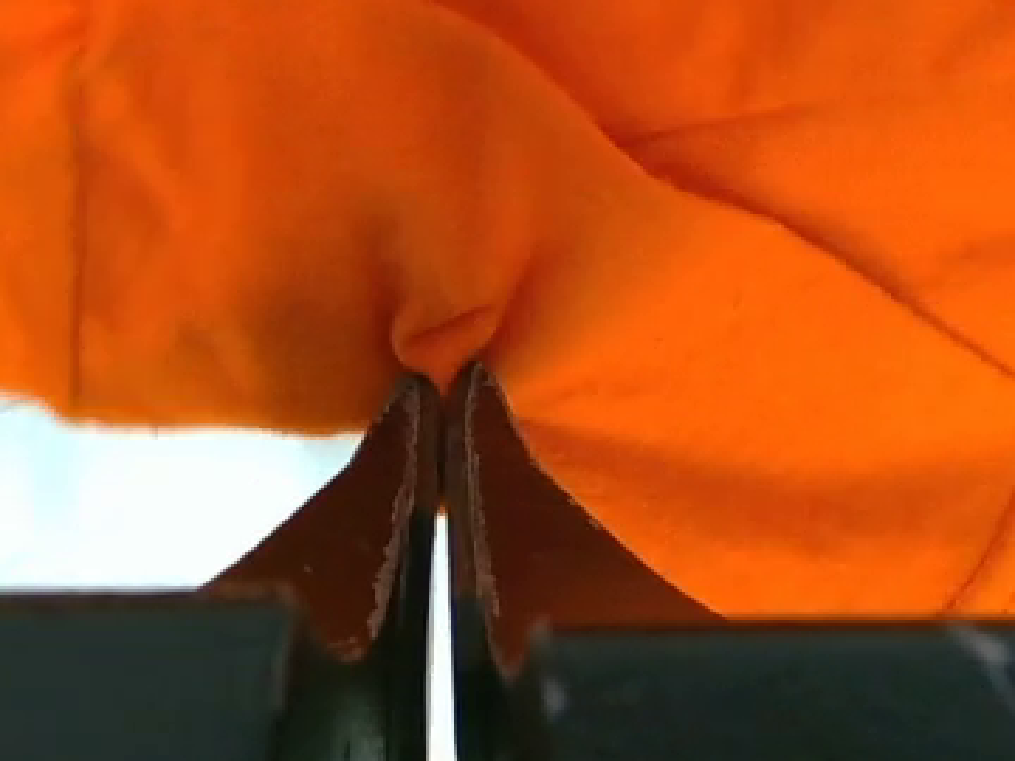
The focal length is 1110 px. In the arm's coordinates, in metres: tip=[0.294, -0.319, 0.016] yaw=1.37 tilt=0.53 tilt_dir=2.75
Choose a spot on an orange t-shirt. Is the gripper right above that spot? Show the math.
Orange t-shirt: at (441, 91)
Going straight down, the gripper lands at: (442, 401)
Offset right in the picture ~ 0.000 m
Offset up in the picture ~ 0.043 m
Picture right, in the arm's axes = (cos(yaw), sin(yaw)) = (cos(1.37), sin(1.37)) = (0.199, 0.980)
Picture up, in the arm's axes = (-sin(yaw), cos(yaw)) = (-0.980, 0.199)
Move = offset right * picture right + offset up * picture up = 0.000 * (0.199, 0.980) + 0.043 * (-0.980, 0.199) = (-0.042, 0.009) m
New position = tip + move = (0.294, -0.319) + (-0.042, 0.009) = (0.252, -0.310) m
Distance to move = sqrt((-0.042)**2 + 0.009**2) = 0.043 m
Lined up (within 0.02 m)? 0.043 >= 0.02, so no
